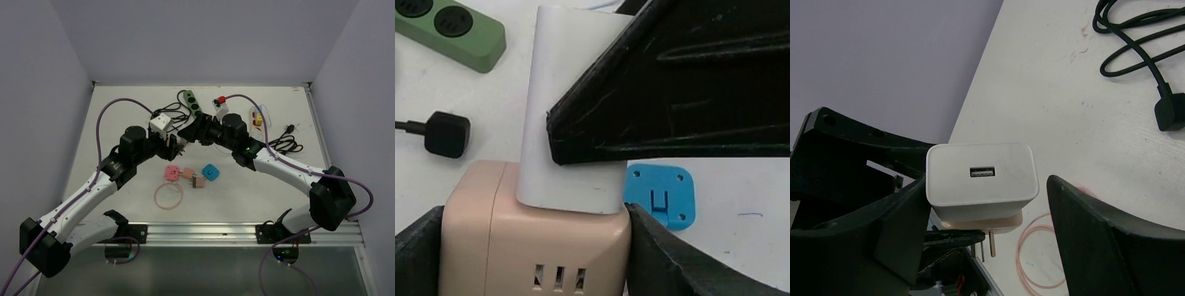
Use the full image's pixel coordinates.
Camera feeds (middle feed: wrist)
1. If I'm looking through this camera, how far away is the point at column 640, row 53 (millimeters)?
96 mm
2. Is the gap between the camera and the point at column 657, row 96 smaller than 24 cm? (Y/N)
Y
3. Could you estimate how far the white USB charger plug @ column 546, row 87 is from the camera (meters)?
0.110 m
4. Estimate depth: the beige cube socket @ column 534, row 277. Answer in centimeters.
11.7 cm
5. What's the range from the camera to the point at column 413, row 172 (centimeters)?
35.4 cm
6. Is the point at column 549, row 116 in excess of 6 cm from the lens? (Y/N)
Y
